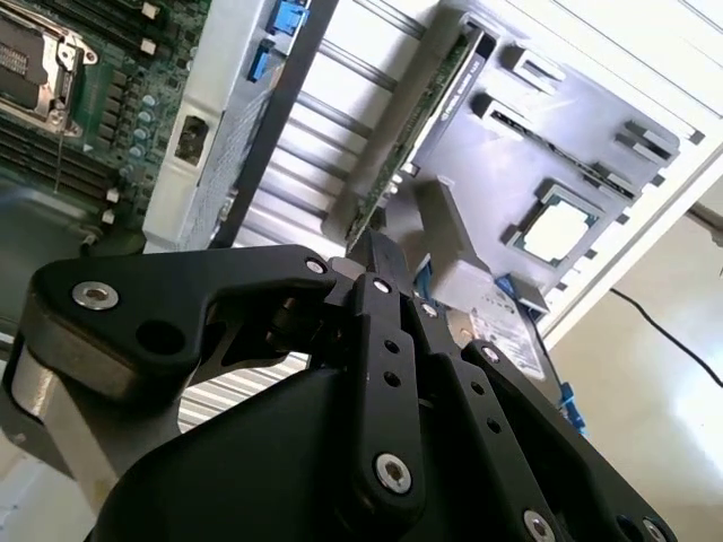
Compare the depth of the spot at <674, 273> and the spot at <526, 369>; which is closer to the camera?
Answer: the spot at <526, 369>
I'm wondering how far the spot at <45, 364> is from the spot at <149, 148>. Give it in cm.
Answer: 30.4 centimeters
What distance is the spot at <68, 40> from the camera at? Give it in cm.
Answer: 29.3 centimeters
